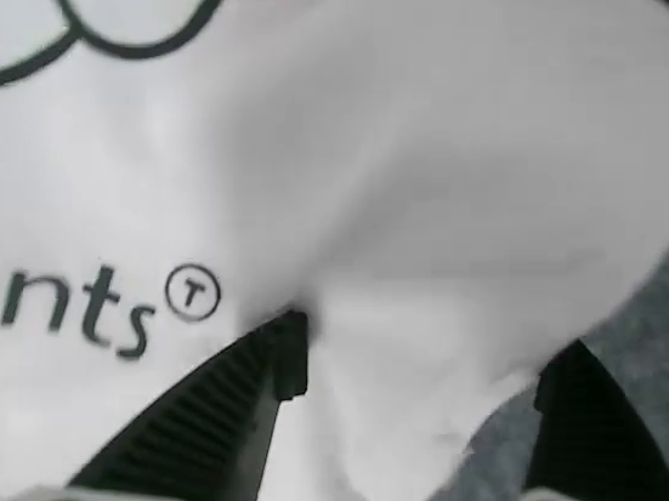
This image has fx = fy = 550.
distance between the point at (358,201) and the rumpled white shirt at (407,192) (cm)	1.0
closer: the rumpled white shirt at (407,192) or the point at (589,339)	rumpled white shirt at (407,192)
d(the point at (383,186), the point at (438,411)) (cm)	7.1
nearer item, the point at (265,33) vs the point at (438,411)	point at (265,33)
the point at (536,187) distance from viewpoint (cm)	11.4
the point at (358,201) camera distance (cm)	11.6
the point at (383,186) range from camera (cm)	11.4
